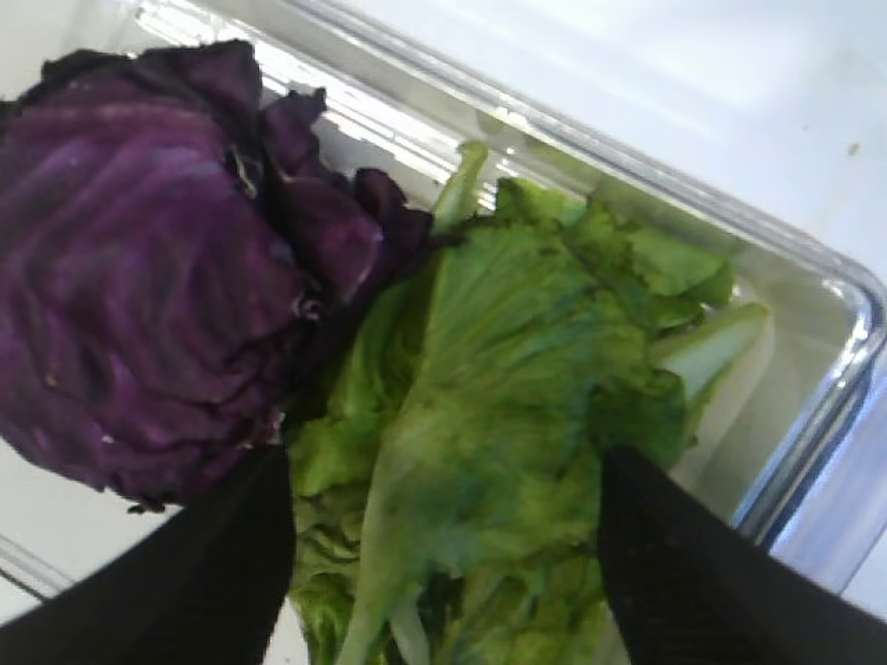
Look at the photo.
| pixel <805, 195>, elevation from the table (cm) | 0.0 |
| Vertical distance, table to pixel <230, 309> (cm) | 4.6 |
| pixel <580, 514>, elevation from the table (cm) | 3.1 |
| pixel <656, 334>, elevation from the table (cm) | 1.7 |
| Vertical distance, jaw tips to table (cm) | 6.0 |
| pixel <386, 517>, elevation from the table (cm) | 3.4 |
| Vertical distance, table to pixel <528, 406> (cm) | 2.9 |
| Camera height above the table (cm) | 17.3 |
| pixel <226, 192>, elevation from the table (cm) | 4.0 |
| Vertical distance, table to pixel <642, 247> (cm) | 1.6 |
